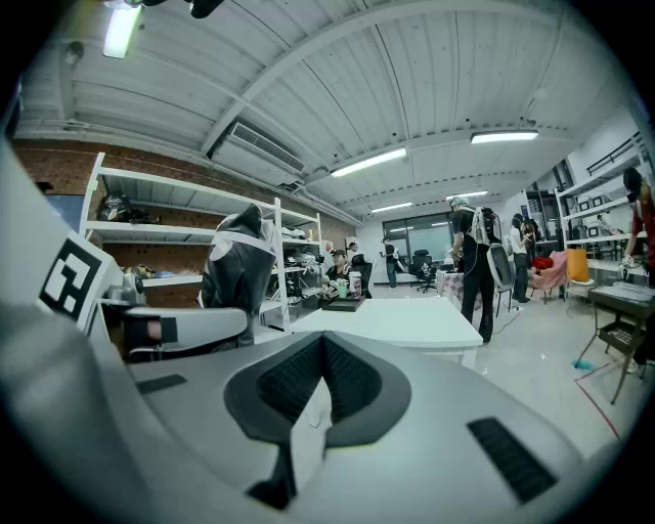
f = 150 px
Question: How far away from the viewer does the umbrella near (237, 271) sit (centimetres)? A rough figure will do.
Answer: 14 cm.

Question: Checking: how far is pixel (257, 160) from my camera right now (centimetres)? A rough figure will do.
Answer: 189 cm.

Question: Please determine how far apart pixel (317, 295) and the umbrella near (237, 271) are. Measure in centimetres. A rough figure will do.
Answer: 280 cm.

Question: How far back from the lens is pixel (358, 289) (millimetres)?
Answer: 1069 mm.

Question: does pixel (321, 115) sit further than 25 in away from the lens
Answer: Yes.

